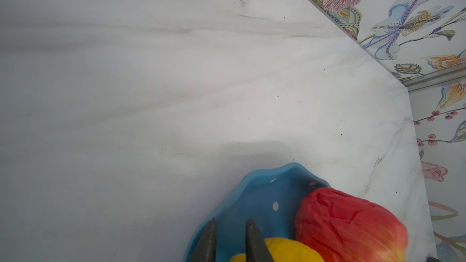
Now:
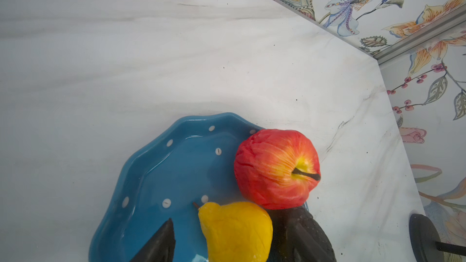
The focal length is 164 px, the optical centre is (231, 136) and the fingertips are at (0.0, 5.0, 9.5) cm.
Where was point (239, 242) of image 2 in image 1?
out of view
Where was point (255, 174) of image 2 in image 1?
out of view
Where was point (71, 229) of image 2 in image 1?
out of view
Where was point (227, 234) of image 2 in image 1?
out of view
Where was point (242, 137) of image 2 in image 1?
[298, 188]
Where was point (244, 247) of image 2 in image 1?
out of view
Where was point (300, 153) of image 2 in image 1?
[399, 247]
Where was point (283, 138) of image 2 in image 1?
[380, 225]
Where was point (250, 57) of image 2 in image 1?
[302, 84]
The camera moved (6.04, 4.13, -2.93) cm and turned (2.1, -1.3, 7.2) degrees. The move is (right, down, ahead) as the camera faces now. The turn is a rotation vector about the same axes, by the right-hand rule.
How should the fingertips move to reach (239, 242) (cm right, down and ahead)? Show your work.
In image 1: out of view, so can't triangulate
Depth ~ 10.6 cm
Right of the camera ~ 0.5 cm
Down from the camera ~ 6.4 cm
From the fingertips = (right, down, depth) - fingertips = (0.5, 6.4, 10.6) - (0.0, 5.0, 9.5) = (0.5, 1.4, 1.1) cm
Between the fingers? maybe
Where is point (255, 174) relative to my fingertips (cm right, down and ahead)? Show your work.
In image 1: out of view, so can't triangulate
Depth ~ 12.5 cm
Right of the camera ~ 1.8 cm
Down from the camera ~ 2.7 cm
From the fingertips = (right, down, depth) - fingertips = (1.8, 2.7, 12.5) - (0.0, 5.0, 9.5) = (1.8, -2.3, 3.0) cm
Between the fingers? no
